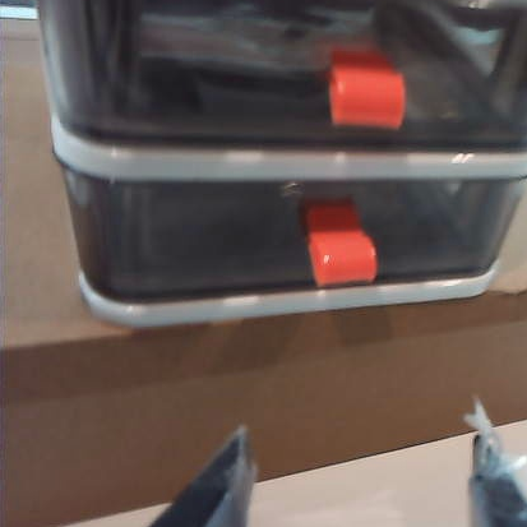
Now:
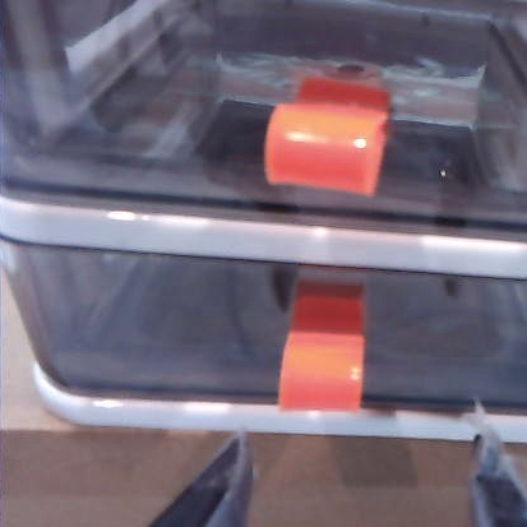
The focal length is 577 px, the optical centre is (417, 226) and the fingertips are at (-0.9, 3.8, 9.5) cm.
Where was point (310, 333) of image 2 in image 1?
[327, 233]
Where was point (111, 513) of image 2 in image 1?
[160, 398]
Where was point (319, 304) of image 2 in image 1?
[326, 212]
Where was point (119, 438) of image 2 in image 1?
[170, 334]
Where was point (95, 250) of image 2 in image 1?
[164, 181]
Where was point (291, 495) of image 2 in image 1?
[303, 360]
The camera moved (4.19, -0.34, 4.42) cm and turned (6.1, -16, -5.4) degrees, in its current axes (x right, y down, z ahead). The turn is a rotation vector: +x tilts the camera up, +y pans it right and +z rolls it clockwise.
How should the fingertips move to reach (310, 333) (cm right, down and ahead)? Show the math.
Same point in image 1: (327, 233)
Lens distortion: small
Without the rotation = (327, 233) rotated by (-6.1, 16, 5.4) degrees = (486, 294)
Disparity in x = 486 − 310 = 176 px
Pixels from centre = 486 − 417 = 69 px
Depth = (focal length × move right − pixels from centre × move ahead) ÷ disparity = (577 × 4.19 − 69 × 4.42) ÷ 176 = (2417.63 − 304.98) ÷ 176 = 2112.65 ÷ 176 = 12.0 cm
Right of the camera = (x − centre x) × depth ÷ focal length = (310 − 417) × 12.0 ÷ 577 = -2.2 cm
Down from the camera = (y − centre y) × depth ÷ focal length = (333 − 226) × 12.0 ÷ 577 = 2.2 cm
Offset = (right, down, depth) − fingertips = (-2.2, 2.2, 12.0) − (-0.9, 3.8, 9.5) = (-1.3, -1.6, 2.5) cm
Between the fingers? no
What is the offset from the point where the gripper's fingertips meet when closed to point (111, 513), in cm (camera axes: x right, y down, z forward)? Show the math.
Same point in image 1: (160, 398)
Lens distortion: small
Without the rotation = (160, 398) rotated by (-6.1, 16, 5.4) degrees = (314, 433)
Disparity in x = 314 − 111 = 203 px
Pixels from centre = 314 − 417 = -103 px
Depth = (focal length × move right − pixels from centre × move ahead) ÷ disparity = (577 × 4.19 − (-103) × 4.42) ÷ 203 = (2417.63 − (-455.26)) ÷ 203 = 2872.89 ÷ 203 = 14.2 cm
Right of the camera = (x − centre x) × depth ÷ focal length = (111 − 417) × 14.2 ÷ 577 = -7.5 cm
Down from the camera = (y − centre y) × depth ÷ focal length = (513 − 226) × 14.2 ÷ 577 = 7.1 cm
Offset = (right, down, depth) − fingertips = (-7.5, 7.1, 14.2) − (-0.9, 3.8, 9.5) = (-6.6, 3.3, 4.7) cm
Between the fingers? no
